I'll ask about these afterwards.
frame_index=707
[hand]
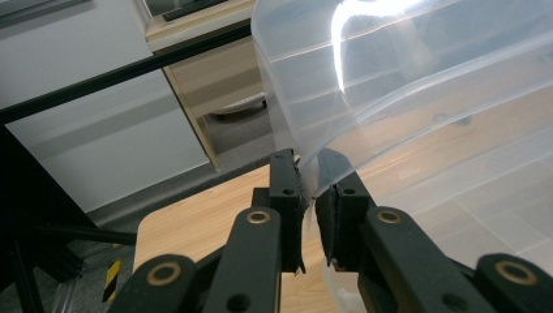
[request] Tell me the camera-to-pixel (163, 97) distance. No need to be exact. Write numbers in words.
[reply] one hundred twenty-eight centimetres
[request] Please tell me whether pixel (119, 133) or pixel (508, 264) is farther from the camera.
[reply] pixel (119, 133)
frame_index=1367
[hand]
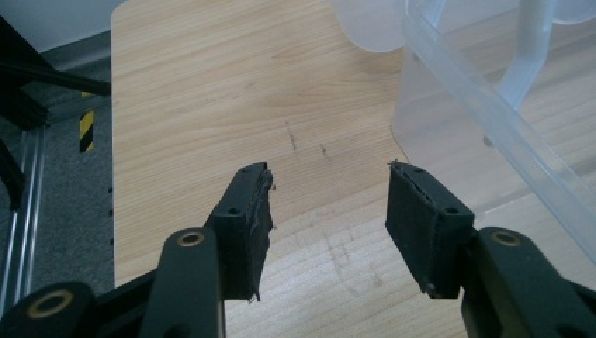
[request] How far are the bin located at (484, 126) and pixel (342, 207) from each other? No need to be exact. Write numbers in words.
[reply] eleven centimetres
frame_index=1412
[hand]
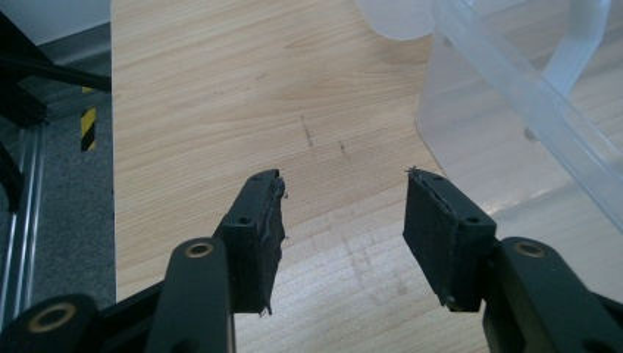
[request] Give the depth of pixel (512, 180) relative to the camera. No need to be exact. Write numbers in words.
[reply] sixteen centimetres
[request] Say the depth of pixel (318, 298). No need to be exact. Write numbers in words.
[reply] nineteen centimetres
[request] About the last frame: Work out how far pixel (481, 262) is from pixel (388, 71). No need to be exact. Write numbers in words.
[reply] twenty-one centimetres
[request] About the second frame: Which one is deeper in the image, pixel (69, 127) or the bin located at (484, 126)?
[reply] pixel (69, 127)
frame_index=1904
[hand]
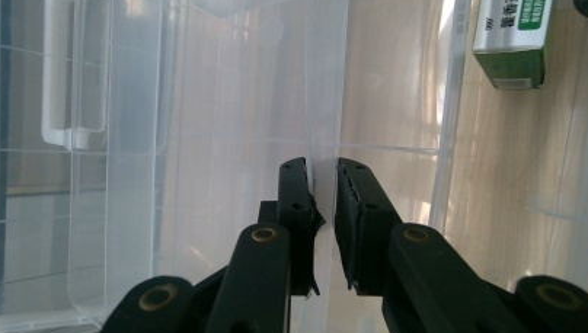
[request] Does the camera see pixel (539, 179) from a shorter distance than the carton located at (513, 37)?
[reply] no
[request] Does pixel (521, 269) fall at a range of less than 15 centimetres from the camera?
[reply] no
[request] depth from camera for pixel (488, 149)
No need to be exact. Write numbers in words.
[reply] twenty-three centimetres
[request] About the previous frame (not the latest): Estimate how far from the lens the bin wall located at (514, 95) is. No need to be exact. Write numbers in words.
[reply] twelve centimetres
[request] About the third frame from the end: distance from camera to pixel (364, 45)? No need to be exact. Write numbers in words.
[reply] twenty-seven centimetres
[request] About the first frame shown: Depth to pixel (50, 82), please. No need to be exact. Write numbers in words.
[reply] one hundred thirteen centimetres
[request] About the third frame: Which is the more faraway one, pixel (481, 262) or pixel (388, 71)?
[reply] pixel (388, 71)
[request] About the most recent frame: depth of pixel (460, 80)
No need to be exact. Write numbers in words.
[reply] twenty-four centimetres
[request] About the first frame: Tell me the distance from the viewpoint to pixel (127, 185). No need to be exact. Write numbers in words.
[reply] one hundred forty-four centimetres
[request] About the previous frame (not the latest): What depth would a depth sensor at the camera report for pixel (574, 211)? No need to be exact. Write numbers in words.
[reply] fifteen centimetres
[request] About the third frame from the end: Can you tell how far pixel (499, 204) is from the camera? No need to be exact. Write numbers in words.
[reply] twenty centimetres
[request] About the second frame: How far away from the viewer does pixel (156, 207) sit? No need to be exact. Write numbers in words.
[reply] twenty-three centimetres
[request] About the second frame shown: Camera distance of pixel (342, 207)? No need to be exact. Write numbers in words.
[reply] twenty-one centimetres
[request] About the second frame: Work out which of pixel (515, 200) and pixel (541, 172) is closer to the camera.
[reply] pixel (541, 172)
